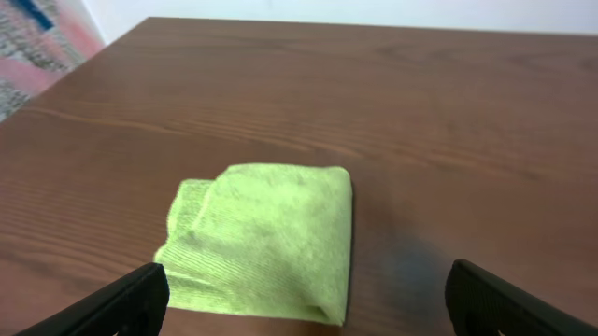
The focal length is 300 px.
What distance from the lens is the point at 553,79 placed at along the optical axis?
1.361 ft

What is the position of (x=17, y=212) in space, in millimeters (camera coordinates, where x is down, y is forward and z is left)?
(46, 319, 303)

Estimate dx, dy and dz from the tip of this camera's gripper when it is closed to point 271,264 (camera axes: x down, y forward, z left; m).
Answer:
(0.035, 0.122, 0.021)

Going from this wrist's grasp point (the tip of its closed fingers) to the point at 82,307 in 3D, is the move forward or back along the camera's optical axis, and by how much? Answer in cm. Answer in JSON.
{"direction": "back", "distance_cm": 2.8}

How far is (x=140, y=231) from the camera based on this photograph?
29.2 centimetres

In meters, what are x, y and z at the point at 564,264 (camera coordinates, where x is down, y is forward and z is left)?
(0.078, 0.244, -0.214)

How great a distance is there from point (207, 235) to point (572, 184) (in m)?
0.348

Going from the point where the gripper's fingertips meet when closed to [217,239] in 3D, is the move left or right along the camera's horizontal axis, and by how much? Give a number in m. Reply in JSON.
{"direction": "left", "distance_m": 0.066}

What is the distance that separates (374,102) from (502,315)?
1.212 ft

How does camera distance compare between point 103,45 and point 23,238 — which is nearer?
point 23,238

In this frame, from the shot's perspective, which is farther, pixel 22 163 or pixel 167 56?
pixel 167 56

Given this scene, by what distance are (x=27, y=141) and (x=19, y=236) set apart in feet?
0.559

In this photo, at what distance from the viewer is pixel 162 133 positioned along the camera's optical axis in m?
0.393

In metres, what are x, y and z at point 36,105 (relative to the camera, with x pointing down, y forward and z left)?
(-0.096, 0.460, 0.406)

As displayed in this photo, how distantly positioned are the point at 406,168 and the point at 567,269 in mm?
154

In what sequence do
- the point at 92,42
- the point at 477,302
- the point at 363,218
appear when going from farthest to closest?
the point at 92,42
the point at 363,218
the point at 477,302

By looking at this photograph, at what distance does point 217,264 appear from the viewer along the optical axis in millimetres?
215

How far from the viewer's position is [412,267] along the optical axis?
25.1 cm

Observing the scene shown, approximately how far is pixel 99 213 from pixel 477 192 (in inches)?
15.10

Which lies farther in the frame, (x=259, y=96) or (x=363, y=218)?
(x=259, y=96)

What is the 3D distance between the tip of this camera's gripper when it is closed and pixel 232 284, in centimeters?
13.6

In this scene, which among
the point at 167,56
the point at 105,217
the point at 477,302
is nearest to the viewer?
the point at 477,302

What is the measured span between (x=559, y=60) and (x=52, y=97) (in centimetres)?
77.8

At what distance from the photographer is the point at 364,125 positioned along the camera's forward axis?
0.376 m

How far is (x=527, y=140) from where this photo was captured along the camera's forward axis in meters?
0.340

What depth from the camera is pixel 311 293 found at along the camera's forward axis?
21.6cm

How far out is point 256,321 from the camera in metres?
0.230
